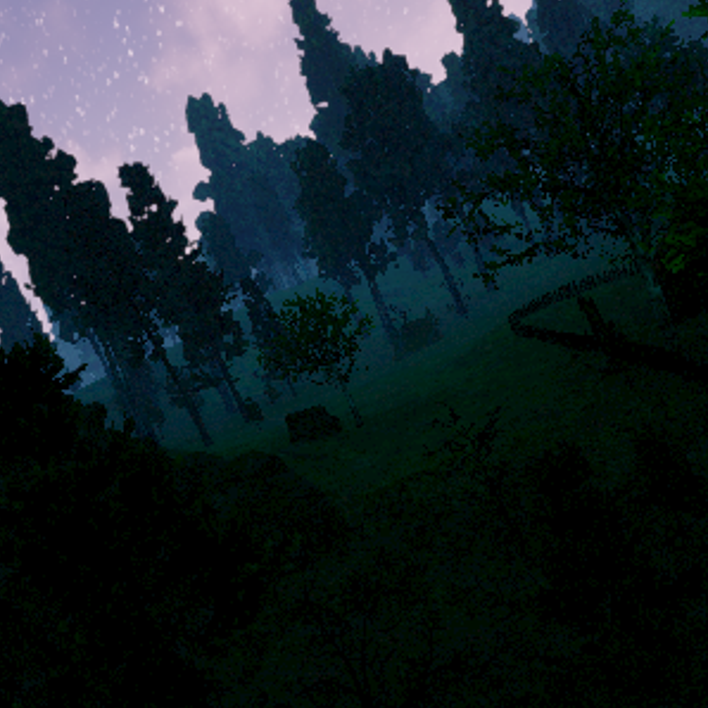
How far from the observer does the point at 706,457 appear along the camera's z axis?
29.1m

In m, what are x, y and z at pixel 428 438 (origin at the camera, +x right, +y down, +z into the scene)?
(4.56, 5.22, 45.95)

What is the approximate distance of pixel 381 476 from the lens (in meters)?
41.6

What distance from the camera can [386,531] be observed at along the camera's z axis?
106 ft

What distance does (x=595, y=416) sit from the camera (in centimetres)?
3829

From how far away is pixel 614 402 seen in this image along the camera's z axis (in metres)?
38.7

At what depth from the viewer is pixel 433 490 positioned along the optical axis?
117ft

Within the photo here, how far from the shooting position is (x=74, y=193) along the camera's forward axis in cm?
7725

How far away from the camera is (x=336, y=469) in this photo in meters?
45.4

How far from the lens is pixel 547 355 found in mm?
57036
